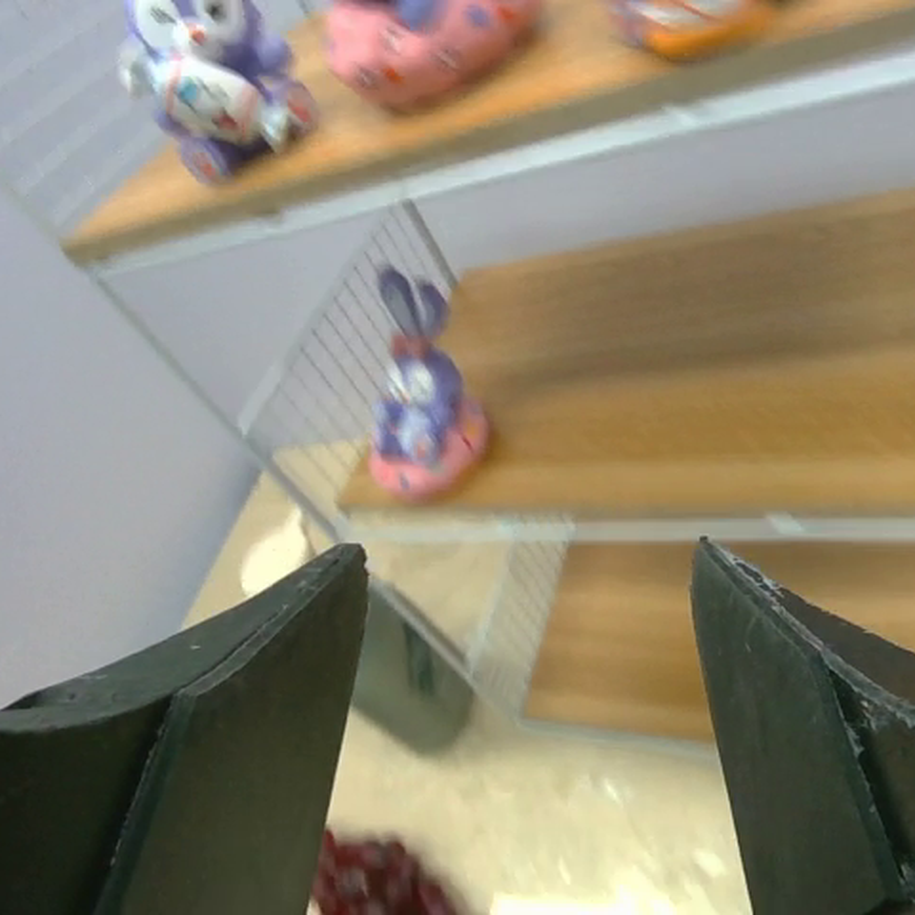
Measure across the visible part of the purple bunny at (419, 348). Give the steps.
Real span ≈ 7.9 cm
Edge pixels: (417, 462), (421, 282)
Span in the image = √((421 − 417)² + (462 − 282)²) = 180 px
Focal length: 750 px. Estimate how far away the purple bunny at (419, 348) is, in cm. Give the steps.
Depth = focal length × real span ÷ span in the image = 750 × 7.9 ÷ 180 = 32.9 cm
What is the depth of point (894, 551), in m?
0.497
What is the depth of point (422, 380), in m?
0.341
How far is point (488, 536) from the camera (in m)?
0.340
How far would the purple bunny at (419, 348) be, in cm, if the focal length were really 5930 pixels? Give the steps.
Depth = focal length × real span ÷ span in the image = 5930 × 7.9 ÷ 180 = 260.3 cm
